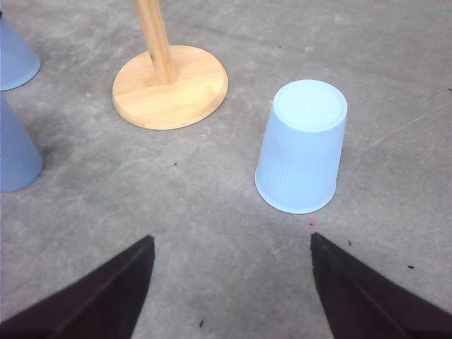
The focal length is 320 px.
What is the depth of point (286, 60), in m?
0.444
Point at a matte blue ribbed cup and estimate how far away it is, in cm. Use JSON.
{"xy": [297, 169], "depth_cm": 26.7}
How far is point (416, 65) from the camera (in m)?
0.424
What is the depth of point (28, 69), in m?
0.446
